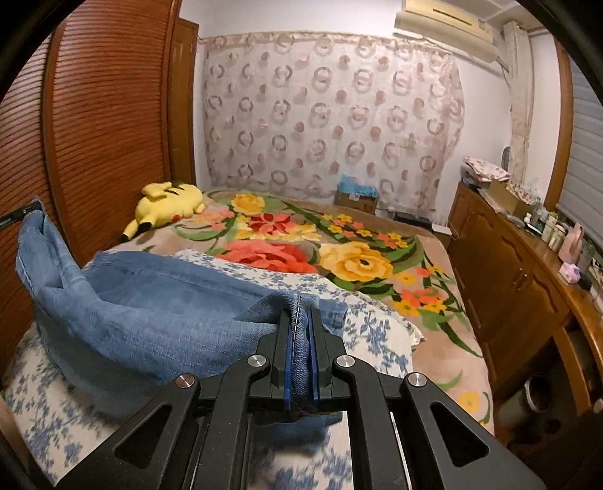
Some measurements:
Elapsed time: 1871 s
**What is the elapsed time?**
1871 s

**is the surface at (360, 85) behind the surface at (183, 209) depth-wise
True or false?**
true

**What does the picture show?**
A gripper holds blue denim fabric over a bed with floral bedding, in a bedroom with a yellow plush toy, a patterned curtain and a wooden counter.

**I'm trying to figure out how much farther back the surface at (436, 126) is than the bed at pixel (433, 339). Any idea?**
Just about 0.798 metres.

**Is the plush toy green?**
No, the plush toy is yellow.

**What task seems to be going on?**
Handling or folding denim clothing

